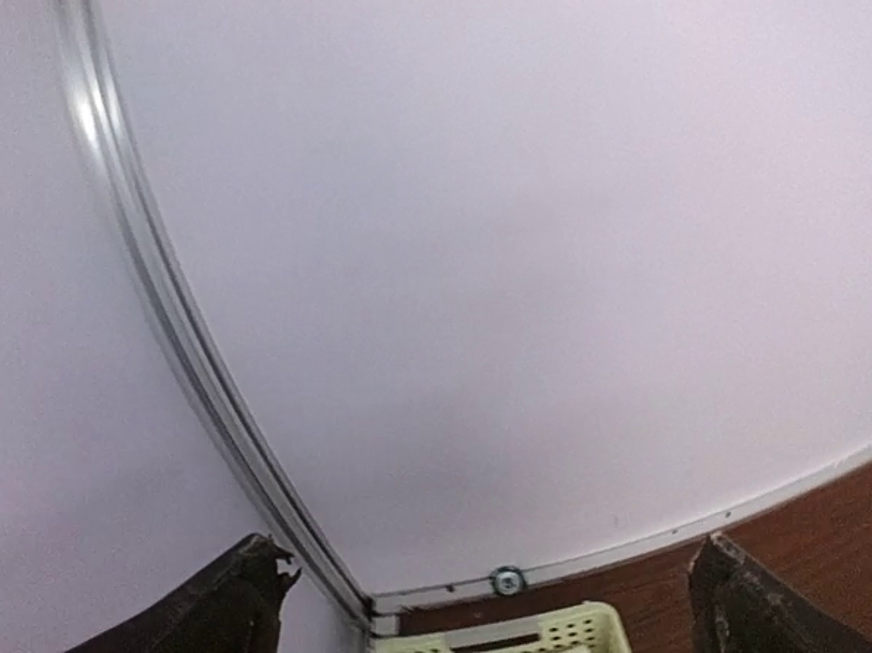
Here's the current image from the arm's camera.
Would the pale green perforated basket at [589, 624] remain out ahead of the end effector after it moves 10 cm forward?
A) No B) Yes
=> B
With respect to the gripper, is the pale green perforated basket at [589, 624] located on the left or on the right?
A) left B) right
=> B
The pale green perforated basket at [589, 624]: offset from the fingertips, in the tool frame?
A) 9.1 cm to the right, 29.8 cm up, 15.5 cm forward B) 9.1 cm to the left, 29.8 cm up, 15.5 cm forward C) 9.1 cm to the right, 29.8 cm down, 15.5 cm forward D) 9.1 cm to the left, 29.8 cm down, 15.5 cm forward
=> C
